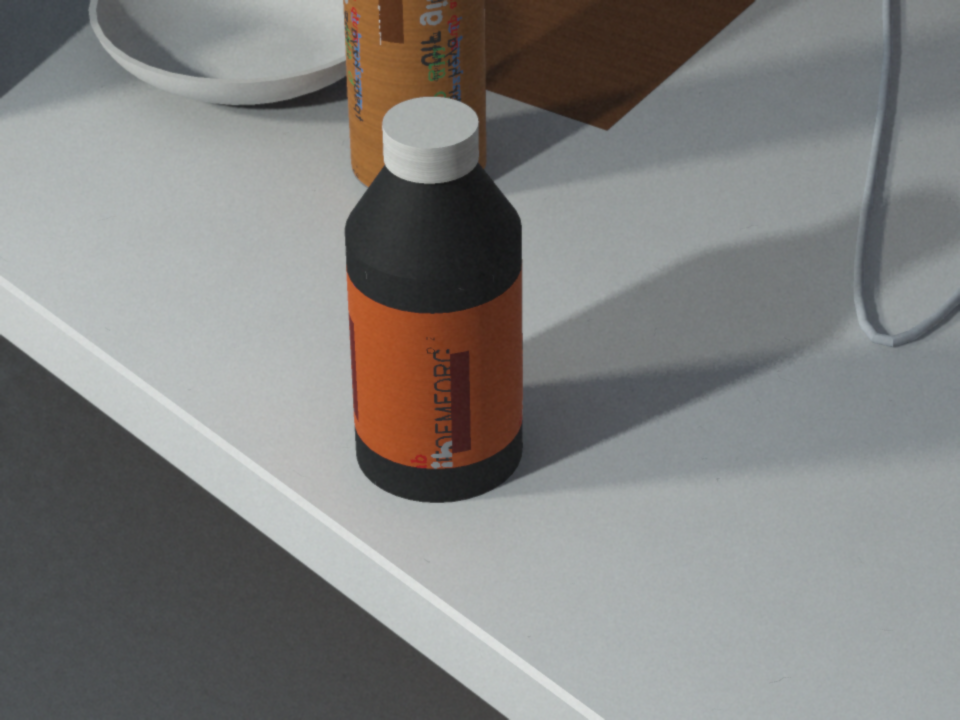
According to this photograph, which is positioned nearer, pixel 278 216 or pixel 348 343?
pixel 348 343

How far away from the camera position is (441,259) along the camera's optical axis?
84.6 centimetres

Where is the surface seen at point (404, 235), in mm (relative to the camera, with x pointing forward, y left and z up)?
(847, 24, 39)

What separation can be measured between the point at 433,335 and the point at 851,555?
155 mm

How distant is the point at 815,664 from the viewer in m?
0.839

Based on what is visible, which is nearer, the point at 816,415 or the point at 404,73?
the point at 816,415

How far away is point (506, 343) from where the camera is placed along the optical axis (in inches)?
34.52

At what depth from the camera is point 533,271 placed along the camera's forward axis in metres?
1.008

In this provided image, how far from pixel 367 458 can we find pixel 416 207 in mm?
104

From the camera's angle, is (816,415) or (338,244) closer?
(816,415)

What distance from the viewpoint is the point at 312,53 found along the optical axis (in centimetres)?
112.6

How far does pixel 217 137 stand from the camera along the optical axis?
108.4 cm

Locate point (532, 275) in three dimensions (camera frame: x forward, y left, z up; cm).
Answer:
(100.6, -2.0, 3.1)

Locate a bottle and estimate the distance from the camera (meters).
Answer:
(435,312), 0.854 meters

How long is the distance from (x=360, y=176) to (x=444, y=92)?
0.183 ft

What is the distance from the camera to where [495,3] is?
1.165 metres

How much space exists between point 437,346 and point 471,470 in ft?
0.179

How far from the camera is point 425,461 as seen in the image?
0.892 metres
